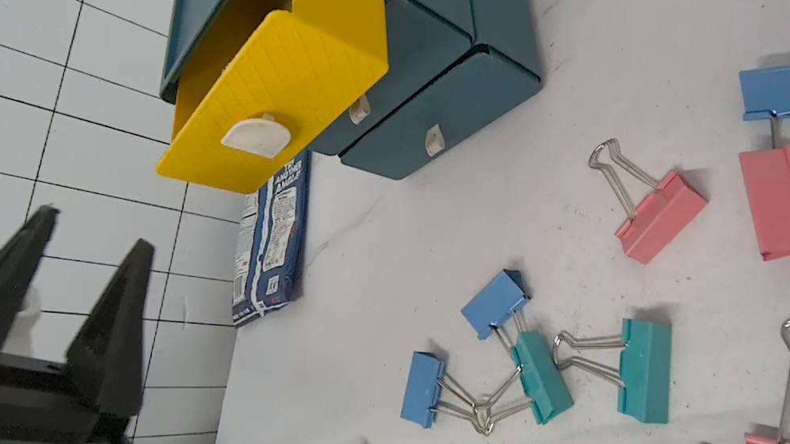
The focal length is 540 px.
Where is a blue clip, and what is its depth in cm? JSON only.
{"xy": [500, 302], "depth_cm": 38.9}
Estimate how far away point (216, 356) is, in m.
0.780
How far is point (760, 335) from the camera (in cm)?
27.1
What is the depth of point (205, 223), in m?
0.773
